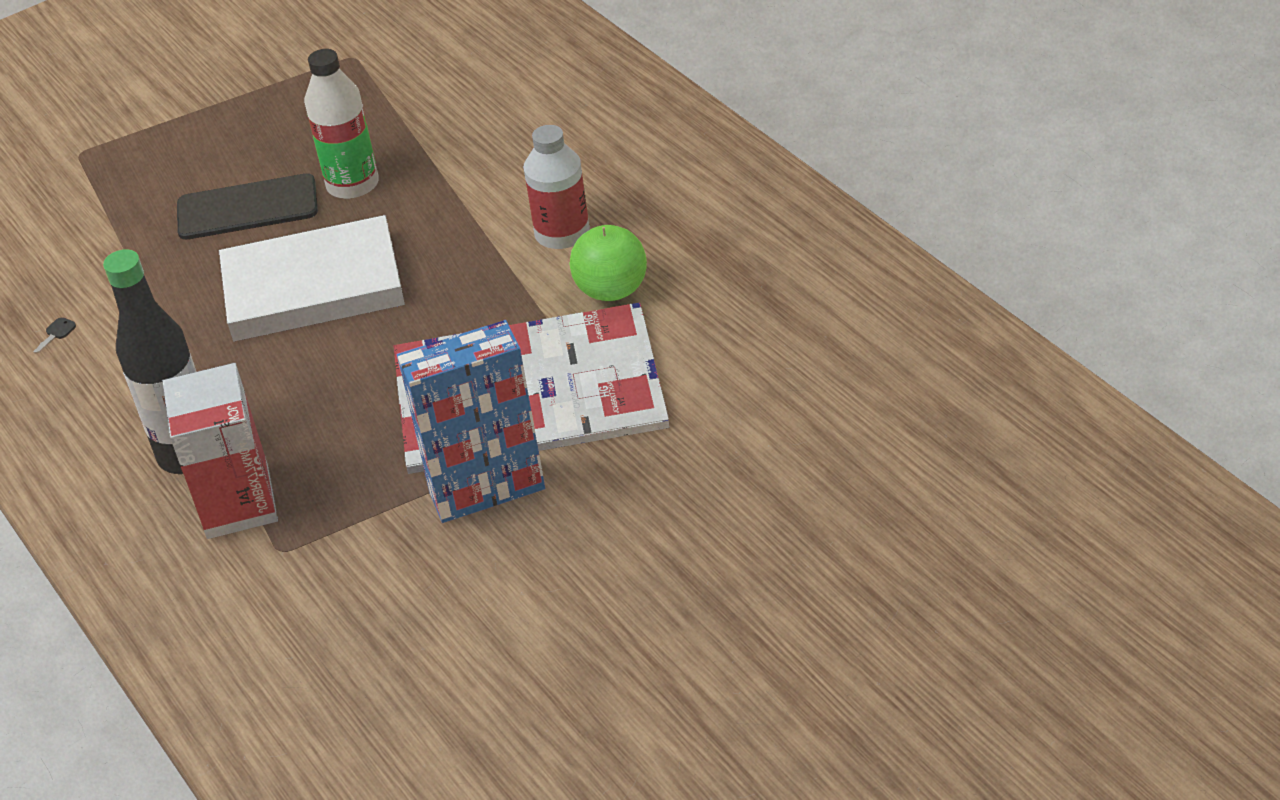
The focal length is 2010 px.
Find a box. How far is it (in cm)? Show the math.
Position in the image: (309, 278)
Edge pixels: (225, 296), (394, 259)
Size in the image = sqrt((394 - 225)^2 + (296 - 259)^2) = 173 px
Physical size ≈ 16.9 cm
Distance from the camera = focal length * physical size / size in the image = 2010 * 16.9 / 173 = 196.4 cm
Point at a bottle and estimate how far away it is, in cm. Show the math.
Position in the image: (555, 190)
Edge pixels: (527, 190), (583, 182)
Size in the image = sqrt((583 - 527)^2 + (190 - 182)^2) = 57 px
Physical size ≈ 5.6 cm
Distance from the camera = focal length * physical size / size in the image = 2010 * 5.6 / 57 = 197.5 cm
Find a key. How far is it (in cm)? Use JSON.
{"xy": [57, 331], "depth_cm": 199.1}
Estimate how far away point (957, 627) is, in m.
1.63
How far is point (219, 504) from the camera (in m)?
1.75
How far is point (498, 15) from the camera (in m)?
2.33
